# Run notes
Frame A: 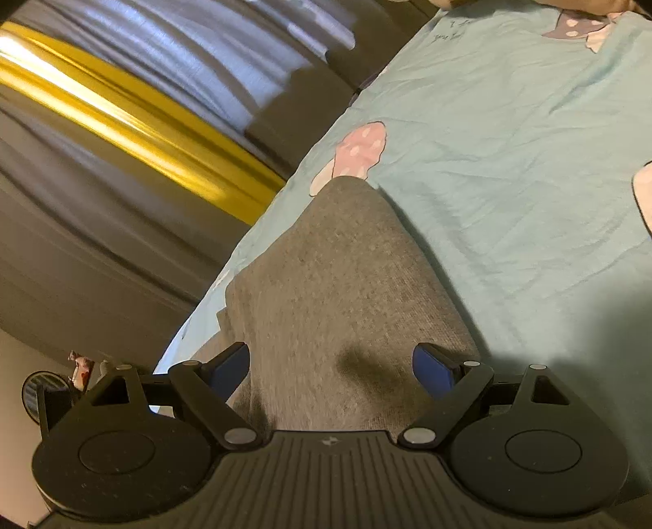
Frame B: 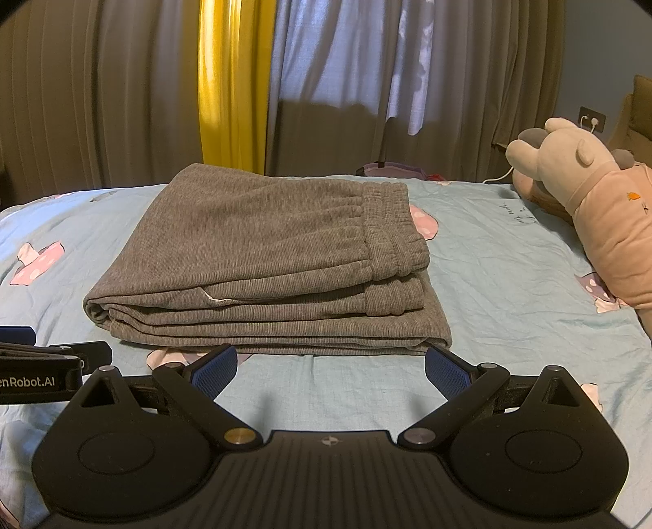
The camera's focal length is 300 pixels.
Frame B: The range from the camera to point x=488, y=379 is 7.8 cm.
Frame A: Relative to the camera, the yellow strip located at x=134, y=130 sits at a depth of 89.4 cm.
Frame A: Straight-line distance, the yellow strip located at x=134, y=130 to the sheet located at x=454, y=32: 114.3 cm.
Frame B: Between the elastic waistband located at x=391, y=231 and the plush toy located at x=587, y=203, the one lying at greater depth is the plush toy.
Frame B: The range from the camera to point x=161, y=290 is 21.4 cm.
